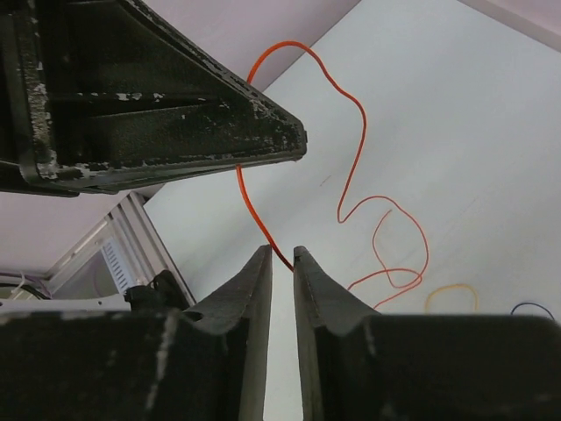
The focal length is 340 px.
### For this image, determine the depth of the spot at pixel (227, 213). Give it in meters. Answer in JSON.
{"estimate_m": 0.645}

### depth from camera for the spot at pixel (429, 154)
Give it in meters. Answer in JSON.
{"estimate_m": 0.540}

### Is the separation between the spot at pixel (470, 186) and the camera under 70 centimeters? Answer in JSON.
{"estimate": true}

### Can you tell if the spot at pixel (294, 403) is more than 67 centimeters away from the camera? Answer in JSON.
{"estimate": false}

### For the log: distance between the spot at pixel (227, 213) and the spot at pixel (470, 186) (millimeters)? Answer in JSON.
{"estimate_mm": 409}

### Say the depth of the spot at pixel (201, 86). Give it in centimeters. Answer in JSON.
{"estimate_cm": 11.6}

